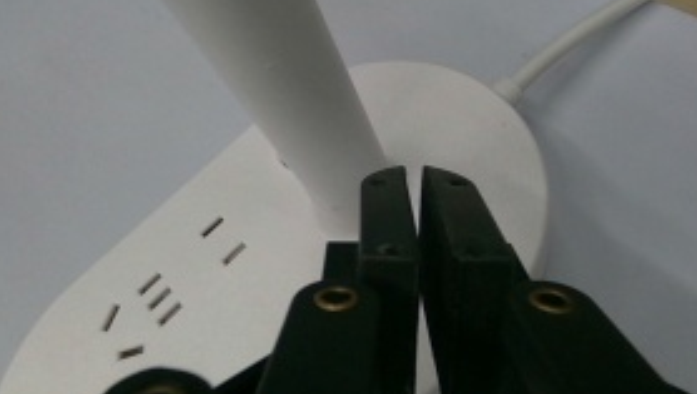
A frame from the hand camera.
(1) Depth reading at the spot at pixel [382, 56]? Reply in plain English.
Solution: Approximately 0.218 m.
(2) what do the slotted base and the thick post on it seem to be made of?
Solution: white plastic, by the look of it
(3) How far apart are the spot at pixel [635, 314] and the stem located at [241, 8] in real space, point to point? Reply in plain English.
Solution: Looks like 0.131 m.
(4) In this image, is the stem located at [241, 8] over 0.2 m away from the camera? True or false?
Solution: false
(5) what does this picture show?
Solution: a black gripper in front of a white post on a base with outlet-style slots, with a cord running off behind it.
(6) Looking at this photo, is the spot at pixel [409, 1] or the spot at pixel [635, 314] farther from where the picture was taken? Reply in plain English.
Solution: The spot at pixel [409, 1], by depth.
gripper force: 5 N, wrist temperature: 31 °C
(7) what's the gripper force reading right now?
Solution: the gripper force is reading 5 N.
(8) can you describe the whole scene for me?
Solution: a white device with a rounded base and a thick post sits on a pale surface, with a cord coming out of its far side. the base has several socket-like slots in it. a black two-jaw gripper reaches in from the bottom of the view, close to the post.
